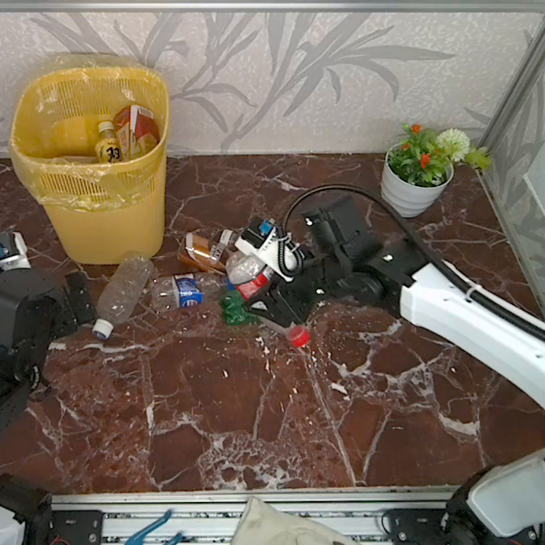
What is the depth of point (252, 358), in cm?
92.8
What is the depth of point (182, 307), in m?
0.970
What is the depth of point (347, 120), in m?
1.209
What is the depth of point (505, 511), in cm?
60.2
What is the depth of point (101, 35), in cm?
103.6
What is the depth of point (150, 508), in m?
0.793
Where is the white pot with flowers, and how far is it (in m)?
(416, 170), 1.052 m
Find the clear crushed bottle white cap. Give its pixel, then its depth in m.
(125, 292), 0.951 m
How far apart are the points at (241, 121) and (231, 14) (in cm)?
26.0
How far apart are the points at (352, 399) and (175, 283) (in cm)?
35.7
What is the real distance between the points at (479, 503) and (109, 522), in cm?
49.7
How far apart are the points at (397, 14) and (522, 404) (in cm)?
71.7
